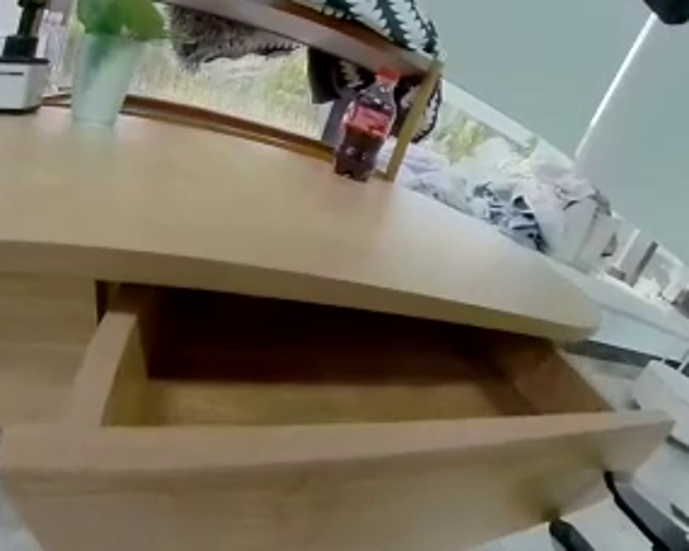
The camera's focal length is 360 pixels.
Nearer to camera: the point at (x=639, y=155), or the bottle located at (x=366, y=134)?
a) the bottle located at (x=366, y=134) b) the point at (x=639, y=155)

a

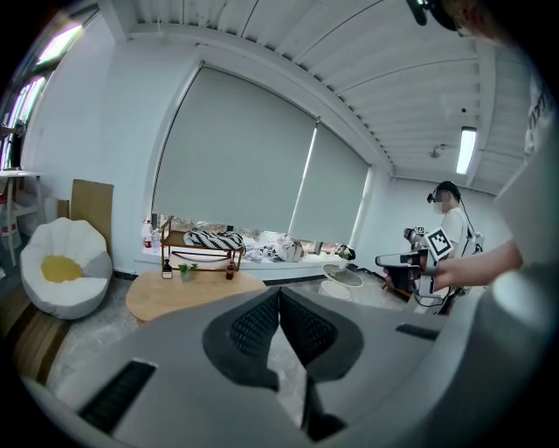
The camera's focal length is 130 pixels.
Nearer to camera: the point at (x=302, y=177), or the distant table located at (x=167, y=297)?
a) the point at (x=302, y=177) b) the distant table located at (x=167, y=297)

b

